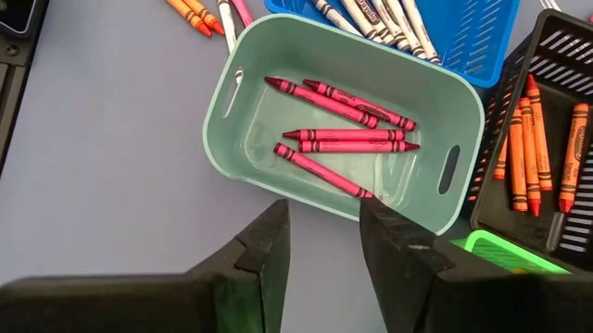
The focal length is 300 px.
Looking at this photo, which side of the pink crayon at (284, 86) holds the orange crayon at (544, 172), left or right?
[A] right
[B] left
A
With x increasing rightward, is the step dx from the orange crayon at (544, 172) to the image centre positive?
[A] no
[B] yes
A
